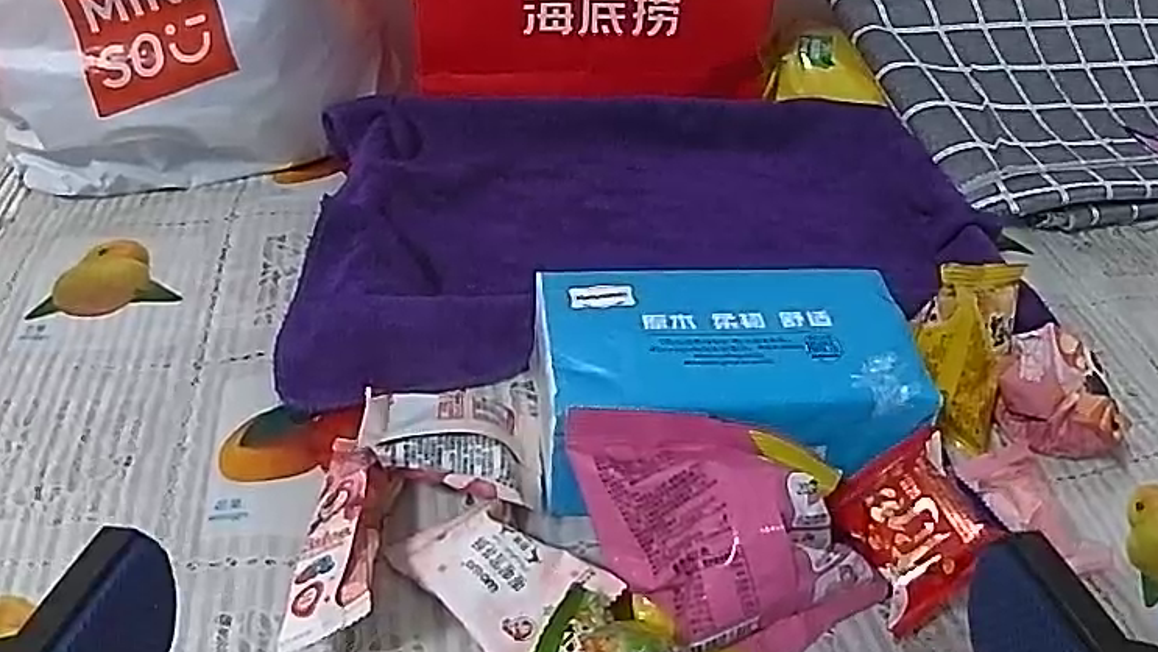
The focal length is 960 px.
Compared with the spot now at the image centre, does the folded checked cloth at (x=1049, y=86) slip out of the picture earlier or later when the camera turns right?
later
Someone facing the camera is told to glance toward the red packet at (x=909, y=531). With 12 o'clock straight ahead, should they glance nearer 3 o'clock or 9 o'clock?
9 o'clock
